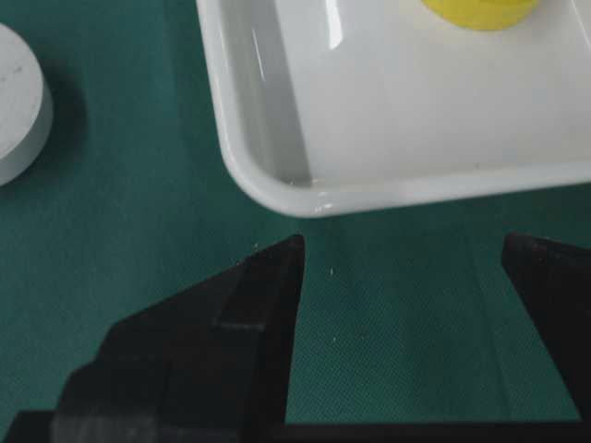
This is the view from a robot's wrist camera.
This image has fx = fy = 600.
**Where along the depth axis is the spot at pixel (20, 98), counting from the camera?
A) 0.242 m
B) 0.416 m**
A) 0.242 m

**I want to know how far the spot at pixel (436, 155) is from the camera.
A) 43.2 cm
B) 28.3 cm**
B) 28.3 cm

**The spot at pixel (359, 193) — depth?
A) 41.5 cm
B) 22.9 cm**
B) 22.9 cm

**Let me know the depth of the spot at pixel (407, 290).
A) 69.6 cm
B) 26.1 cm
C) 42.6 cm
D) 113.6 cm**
B) 26.1 cm

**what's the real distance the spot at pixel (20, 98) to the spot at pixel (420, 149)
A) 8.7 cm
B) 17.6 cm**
B) 17.6 cm

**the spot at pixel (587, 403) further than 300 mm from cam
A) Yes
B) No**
B) No

